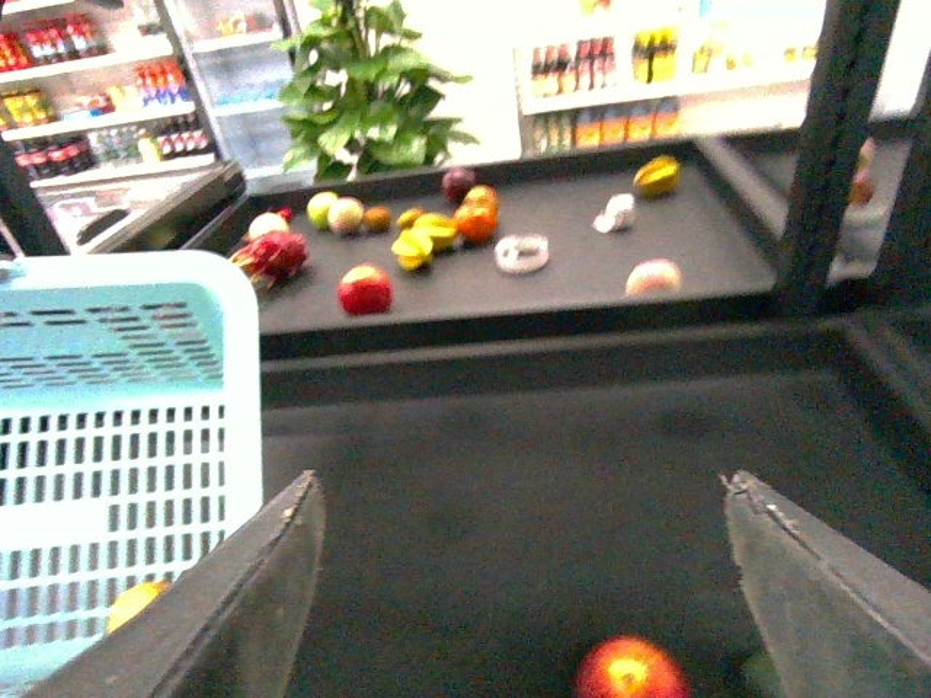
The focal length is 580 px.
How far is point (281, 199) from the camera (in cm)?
150.3
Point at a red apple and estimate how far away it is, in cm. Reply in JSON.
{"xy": [629, 674], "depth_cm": 41.8}
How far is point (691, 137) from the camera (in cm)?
135.6
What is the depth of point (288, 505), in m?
0.085
